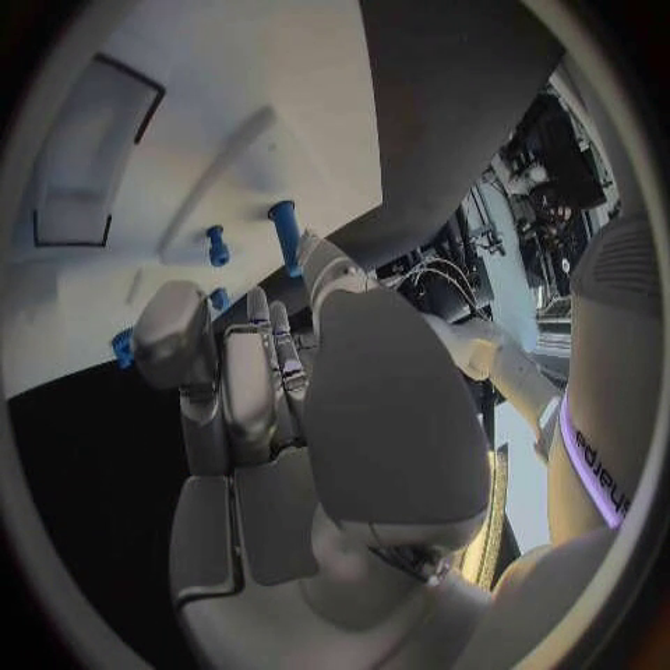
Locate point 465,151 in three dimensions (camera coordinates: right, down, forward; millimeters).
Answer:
(151, -163, 139)

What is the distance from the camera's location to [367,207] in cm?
19.9

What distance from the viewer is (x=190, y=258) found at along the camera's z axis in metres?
0.12

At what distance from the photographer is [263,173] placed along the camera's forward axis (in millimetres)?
93

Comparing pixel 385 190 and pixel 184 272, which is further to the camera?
pixel 385 190

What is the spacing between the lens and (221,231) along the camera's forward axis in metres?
0.11

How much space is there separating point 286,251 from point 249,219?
37mm

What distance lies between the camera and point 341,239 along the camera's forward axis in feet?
0.86

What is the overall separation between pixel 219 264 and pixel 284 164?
0.07 metres

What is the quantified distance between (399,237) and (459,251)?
0.26 meters

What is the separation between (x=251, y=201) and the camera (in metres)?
0.11

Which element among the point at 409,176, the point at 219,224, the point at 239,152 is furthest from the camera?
the point at 409,176

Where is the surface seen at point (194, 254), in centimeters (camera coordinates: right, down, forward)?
(-10.5, -4.9, 11.9)

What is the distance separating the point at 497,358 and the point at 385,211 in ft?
1.31

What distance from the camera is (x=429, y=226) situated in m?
0.39

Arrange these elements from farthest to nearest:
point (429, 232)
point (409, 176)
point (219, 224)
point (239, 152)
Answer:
point (429, 232)
point (409, 176)
point (219, 224)
point (239, 152)

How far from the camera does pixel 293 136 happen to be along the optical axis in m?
0.08

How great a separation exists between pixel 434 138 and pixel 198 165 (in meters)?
0.18

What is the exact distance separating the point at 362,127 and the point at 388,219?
0.616 feet

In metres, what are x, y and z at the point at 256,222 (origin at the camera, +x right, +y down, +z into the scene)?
(-0.057, -0.069, 0.129)

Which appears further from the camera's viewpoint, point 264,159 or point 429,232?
point 429,232

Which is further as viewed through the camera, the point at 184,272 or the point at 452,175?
the point at 452,175

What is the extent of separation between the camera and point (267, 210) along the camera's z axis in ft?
0.40
